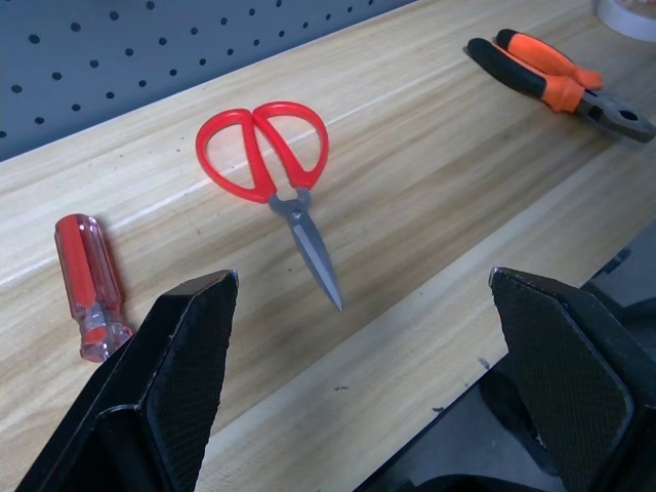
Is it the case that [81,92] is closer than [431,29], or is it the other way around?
[81,92]

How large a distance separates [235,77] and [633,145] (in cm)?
31.1

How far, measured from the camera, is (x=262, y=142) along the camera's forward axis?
0.286 meters

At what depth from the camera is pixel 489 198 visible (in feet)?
0.837

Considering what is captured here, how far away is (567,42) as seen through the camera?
36.3 cm

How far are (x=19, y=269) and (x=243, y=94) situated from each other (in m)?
0.195

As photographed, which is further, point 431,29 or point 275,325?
point 431,29

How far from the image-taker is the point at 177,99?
0.315m

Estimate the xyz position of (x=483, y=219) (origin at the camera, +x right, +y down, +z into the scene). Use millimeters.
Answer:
(96, -18, 246)

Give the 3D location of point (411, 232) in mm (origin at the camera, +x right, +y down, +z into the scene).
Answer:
(50, -10, 240)

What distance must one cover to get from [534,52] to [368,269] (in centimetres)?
25.9

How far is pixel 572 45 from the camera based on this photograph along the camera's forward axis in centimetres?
36.1

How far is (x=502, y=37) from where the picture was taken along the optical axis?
352 millimetres

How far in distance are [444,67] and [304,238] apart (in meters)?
0.216

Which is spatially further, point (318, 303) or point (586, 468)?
point (318, 303)

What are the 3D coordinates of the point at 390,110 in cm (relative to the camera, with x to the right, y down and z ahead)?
(4.8, -10.6, 30.6)

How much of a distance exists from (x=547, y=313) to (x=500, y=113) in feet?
0.880

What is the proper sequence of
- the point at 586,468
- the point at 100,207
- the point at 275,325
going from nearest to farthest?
the point at 586,468 < the point at 275,325 < the point at 100,207

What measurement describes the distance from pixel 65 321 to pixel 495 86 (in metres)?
0.342

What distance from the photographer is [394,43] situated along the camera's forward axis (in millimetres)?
363

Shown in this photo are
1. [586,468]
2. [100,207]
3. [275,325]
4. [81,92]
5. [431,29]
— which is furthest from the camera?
[431,29]

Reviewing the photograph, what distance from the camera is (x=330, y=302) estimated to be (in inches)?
8.50

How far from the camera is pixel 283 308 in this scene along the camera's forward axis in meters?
0.213
